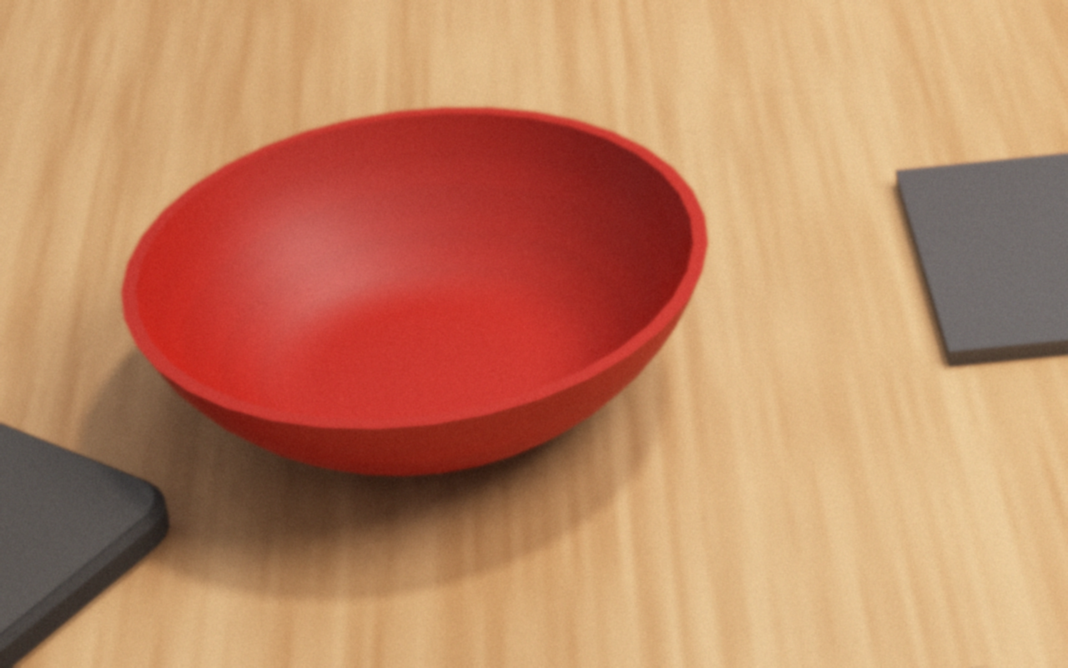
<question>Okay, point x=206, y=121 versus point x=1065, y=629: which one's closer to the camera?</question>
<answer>Point x=1065, y=629</answer>
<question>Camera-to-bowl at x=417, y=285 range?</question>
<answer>58.9 cm</answer>
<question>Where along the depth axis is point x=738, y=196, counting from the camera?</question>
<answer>61.6 cm</answer>
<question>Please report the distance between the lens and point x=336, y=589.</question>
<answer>51.4 cm</answer>
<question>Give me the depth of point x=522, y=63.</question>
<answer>67.7 cm</answer>
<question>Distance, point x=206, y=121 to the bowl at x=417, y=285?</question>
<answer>10.4 cm</answer>
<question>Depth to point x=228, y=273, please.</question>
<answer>57.6 cm</answer>
